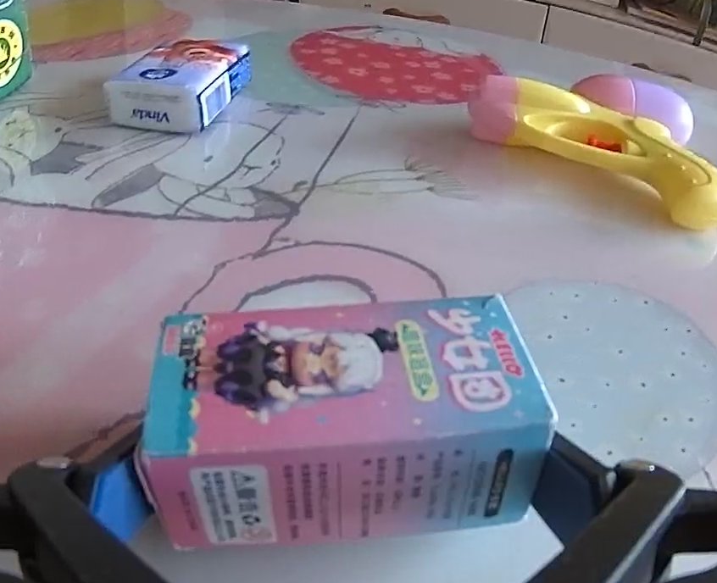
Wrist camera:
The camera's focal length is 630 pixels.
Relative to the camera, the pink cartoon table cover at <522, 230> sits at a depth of 23.2 cm.
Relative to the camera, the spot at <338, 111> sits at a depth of 30.1 cm.
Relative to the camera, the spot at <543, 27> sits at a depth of 123.3 cm.
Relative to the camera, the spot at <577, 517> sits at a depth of 9.7 cm.
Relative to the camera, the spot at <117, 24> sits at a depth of 40.2 cm.
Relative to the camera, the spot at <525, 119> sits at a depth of 26.3 cm.
